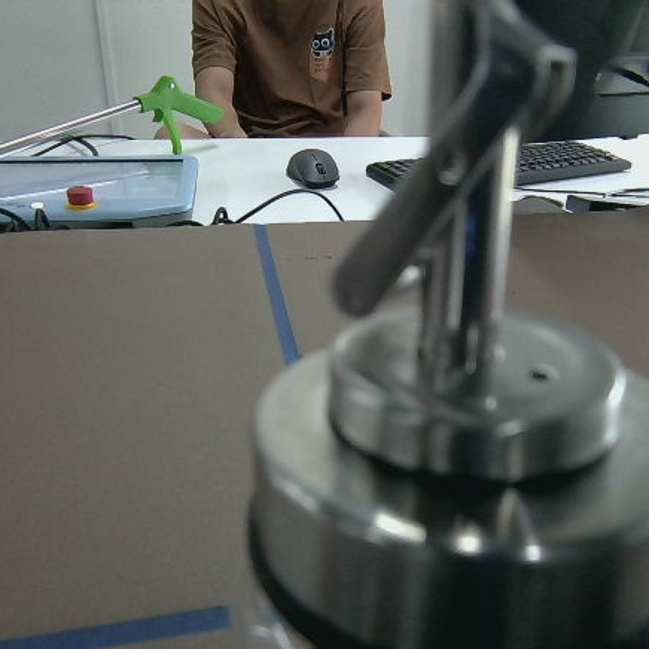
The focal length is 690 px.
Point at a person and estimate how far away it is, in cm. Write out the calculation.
Pixel: (286, 67)
Edge pixels: (192, 69), (387, 69)
Apparent size = 387 - 192 = 195 px
Real size ≈ 45.6 cm
Depth = focal length · real size / apparent size = 690 · 45.6 / 195 = 161.4 cm
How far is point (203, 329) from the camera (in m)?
0.44
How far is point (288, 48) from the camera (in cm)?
160.9
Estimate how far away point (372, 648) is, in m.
0.15
